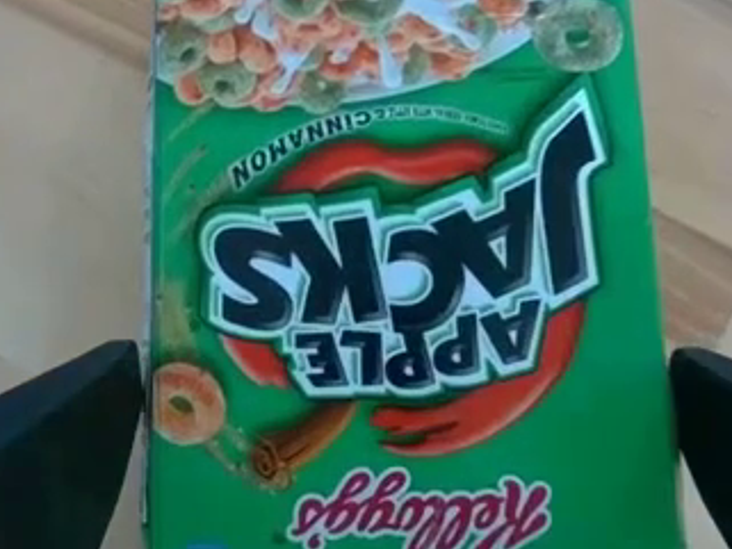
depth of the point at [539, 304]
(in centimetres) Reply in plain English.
The z-distance from the camera to the point at [539, 304] is 10.7 centimetres.

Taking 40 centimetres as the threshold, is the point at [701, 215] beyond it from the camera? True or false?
false

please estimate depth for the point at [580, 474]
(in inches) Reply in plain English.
The distance from the camera to the point at [580, 474] is 4.1 inches.

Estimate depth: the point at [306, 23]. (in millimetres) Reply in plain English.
The depth of the point at [306, 23] is 113 millimetres.

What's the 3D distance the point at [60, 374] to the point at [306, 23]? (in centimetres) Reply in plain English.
A straight line from the point at [60, 374] to the point at [306, 23] would be 6.3 centimetres long.

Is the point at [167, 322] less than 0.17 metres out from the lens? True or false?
true

